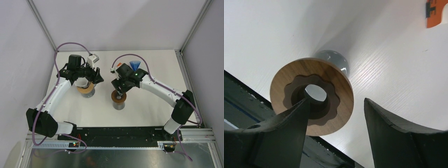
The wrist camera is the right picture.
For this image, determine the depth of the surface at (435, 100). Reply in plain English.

That's 29.3 cm.

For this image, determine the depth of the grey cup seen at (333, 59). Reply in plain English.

That's 27.6 cm.

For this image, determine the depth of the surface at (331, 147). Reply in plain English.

That's 37.4 cm.

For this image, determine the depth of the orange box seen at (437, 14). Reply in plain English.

That's 20.4 cm.

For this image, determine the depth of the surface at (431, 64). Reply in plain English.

That's 26.6 cm.

